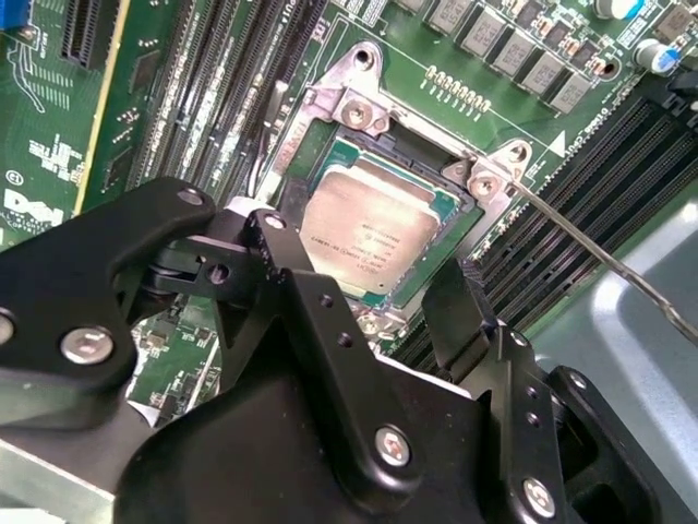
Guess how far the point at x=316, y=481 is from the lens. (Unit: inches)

2.4 in.

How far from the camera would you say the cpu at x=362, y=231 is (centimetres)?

14.5 cm.

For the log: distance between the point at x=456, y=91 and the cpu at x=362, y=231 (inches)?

2.0 in.

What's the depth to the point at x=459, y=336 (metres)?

0.125 m.

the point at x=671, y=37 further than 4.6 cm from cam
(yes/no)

Yes.

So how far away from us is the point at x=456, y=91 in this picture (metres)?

0.124 m.

